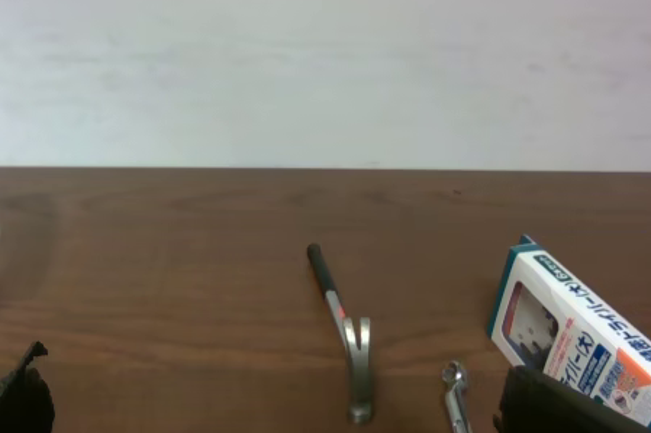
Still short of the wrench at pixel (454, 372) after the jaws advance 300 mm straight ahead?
No

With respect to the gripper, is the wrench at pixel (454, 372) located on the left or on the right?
Hmm, right.

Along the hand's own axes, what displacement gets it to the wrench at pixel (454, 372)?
Shift 123 mm right, 146 mm down and 178 mm forward.

